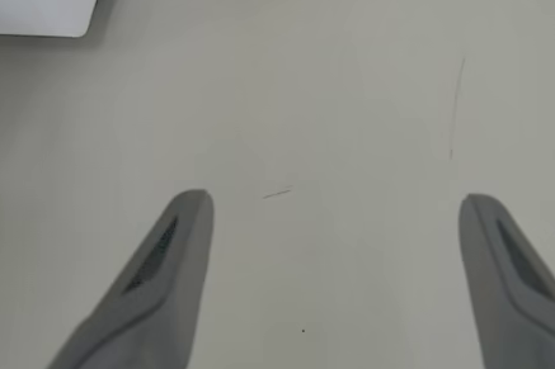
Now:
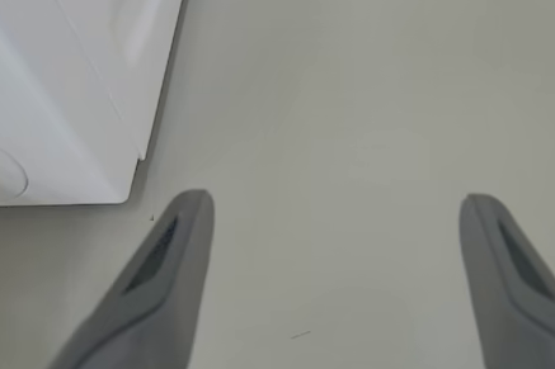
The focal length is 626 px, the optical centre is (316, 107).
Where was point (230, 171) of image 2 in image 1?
[206, 12]
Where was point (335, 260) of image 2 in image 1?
[321, 113]
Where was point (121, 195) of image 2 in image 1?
[78, 29]
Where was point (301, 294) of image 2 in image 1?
[281, 146]
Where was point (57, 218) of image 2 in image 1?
[7, 52]
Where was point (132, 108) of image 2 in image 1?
out of view
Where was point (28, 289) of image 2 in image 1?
out of view
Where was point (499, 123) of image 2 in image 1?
out of view
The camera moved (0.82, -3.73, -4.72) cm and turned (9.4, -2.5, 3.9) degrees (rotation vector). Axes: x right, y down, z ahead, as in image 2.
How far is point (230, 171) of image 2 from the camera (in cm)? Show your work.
Same point in image 1: (206, 12)
Lens distortion: small
Without the rotation = (206, 12) rotated by (-9.4, 2.5, -3.9) degrees = (232, 122)
Disparity in y = 122 - 171 = -49 px
Pixels from centre = 122 - 107 = 15 px
Depth = (focal length · move down - pixels from centre · move ahead) / disparity = (626 · (-3.73) - 15 · (-4.72)) / (-49) = (-2334.98 - (-70.8)) / (-49) = -2264.18 / (-49) = 46.2 cm
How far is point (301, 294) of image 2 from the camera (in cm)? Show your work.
Same point in image 1: (281, 146)
Lens distortion: small
Without the rotation = (281, 146) rotated by (-9.4, 2.5, -3.9) degrees = (314, 252)
Disparity in y = 252 - 294 = -42 px
Pixels from centre = 252 - 107 = 145 px
Depth = (focal length · move down - pixels from centre · move ahead) / disparity = (626 · (-3.73) - 145 · (-4.72)) / (-42) = (-2334.98 - (-684.4)) / (-42) = -1650.58 / (-42) = 39.3 cm
